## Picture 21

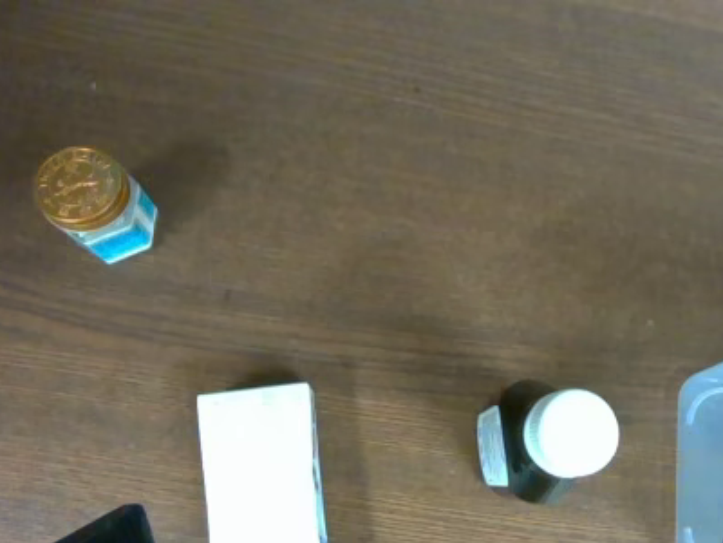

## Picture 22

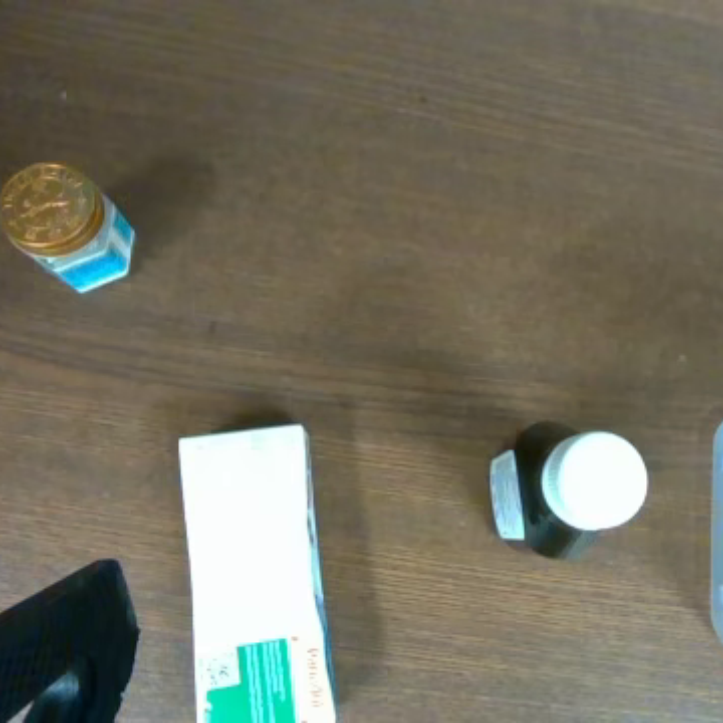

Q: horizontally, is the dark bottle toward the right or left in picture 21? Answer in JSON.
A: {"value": "right"}
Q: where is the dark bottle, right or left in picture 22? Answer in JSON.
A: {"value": "right"}
